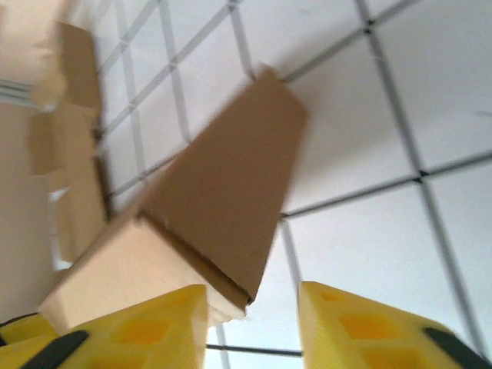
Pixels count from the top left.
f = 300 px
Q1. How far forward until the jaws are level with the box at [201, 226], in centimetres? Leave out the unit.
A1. 2.2

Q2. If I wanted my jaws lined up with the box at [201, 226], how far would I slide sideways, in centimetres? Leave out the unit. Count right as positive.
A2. -1.8

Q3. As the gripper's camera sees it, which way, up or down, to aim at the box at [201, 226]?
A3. up

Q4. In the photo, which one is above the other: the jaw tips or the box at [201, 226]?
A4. the box at [201, 226]

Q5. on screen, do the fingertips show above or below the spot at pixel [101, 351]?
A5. above

